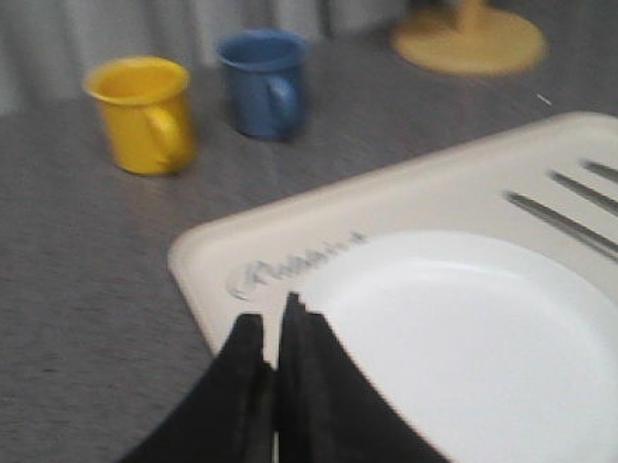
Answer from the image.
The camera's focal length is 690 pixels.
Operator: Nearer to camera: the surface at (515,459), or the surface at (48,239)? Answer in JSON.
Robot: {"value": "surface at (515,459)"}
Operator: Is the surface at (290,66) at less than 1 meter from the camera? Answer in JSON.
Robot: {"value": true}
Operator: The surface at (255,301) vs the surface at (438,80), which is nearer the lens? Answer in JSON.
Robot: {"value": "surface at (255,301)"}
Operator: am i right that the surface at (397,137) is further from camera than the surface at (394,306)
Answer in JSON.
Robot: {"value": true}
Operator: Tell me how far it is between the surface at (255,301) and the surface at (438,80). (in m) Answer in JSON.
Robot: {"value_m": 0.340}
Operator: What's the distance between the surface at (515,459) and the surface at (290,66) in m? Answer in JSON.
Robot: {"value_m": 0.339}
